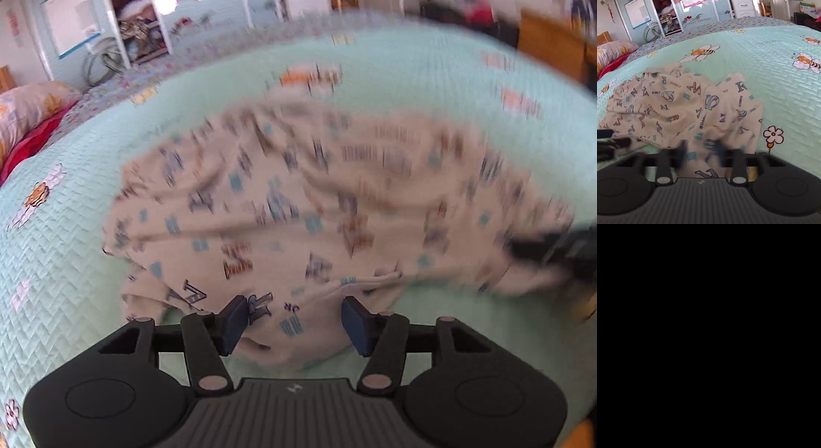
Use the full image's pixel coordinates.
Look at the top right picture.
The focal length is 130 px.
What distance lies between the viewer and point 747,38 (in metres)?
0.498

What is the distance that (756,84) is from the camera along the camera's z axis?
0.243m

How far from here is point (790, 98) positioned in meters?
0.194

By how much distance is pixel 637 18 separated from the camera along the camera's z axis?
1.629 m

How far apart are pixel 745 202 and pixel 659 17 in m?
2.636

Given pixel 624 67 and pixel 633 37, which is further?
pixel 633 37

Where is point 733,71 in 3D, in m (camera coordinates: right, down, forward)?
(0.061, -0.098, 0.298)

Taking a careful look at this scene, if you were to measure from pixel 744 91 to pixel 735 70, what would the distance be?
0.417ft

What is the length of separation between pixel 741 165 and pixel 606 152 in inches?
6.37

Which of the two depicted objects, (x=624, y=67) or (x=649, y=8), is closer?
(x=624, y=67)

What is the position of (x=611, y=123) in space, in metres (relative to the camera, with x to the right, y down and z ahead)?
(-0.196, 0.024, 0.204)

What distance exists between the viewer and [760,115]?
0.163 metres

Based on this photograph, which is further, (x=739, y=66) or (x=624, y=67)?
(x=624, y=67)

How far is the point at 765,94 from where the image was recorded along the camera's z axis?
215 millimetres

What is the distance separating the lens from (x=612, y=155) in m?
0.130

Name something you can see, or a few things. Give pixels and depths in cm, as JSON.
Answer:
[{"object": "bedspread", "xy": [796, 103], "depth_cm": 18.2}, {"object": "garment", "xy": [676, 103], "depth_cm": 18.5}]

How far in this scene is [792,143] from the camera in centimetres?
13.9

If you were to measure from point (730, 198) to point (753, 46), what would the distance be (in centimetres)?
47.3
